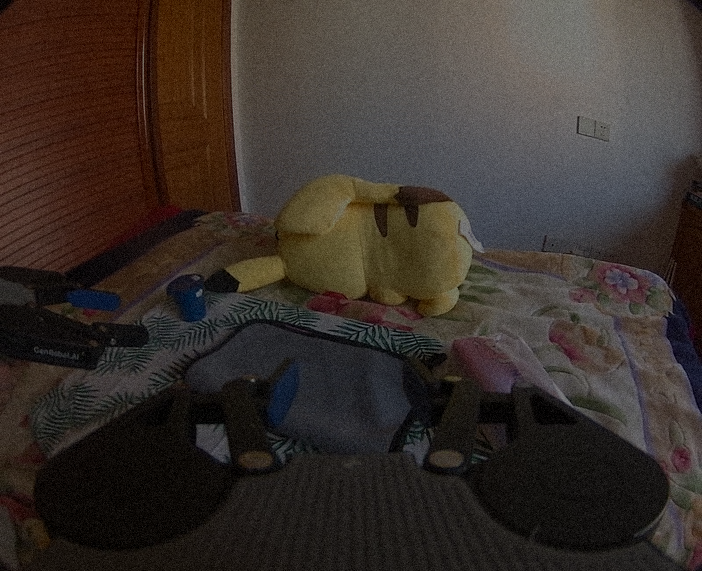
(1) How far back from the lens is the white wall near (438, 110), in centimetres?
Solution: 128.2 cm
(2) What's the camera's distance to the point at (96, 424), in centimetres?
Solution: 29.4 cm
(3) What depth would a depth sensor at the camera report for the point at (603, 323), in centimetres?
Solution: 50.6 cm
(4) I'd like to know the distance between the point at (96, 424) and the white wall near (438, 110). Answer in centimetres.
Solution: 157.0 cm
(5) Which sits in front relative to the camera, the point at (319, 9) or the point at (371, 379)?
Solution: the point at (371, 379)
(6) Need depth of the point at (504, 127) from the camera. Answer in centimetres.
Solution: 120.0 cm
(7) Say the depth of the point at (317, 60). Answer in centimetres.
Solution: 135.4 cm
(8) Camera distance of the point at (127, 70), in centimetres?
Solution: 59.5 cm
